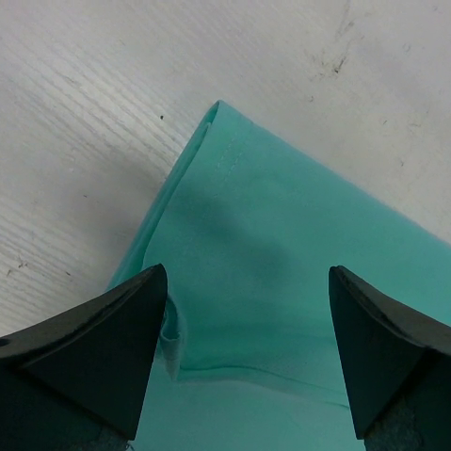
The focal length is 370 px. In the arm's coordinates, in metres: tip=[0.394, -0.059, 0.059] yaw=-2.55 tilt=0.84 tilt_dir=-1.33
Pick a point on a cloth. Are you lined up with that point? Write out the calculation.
Cloth: pixel (249, 223)
Where the gripper would land if lowered straight down: (223, 255)
Gap right in the picture ≈ 0.013 m
Gap up in the picture ≈ 0.016 m
Picture right, in the arm's axes = (cos(yaw), sin(yaw)) = (cos(-2.55), sin(-2.55)) = (-0.830, -0.558)
Picture up, in the arm's axes = (-sin(yaw), cos(yaw)) = (0.558, -0.830)
Move = gap right × picture right + gap up × picture up = 0.013 × (-0.830, -0.558) + 0.016 × (0.558, -0.830) = (-0.002, -0.021) m
Goal = tip + move = (0.394, -0.059) + (-0.002, -0.021) = (0.392, -0.080) m
Distance to move = √((-0.002)² + (-0.021)²) = 0.021 m
Lined up (within 0.02 m)? 0.021 ≥ 0.02, so no
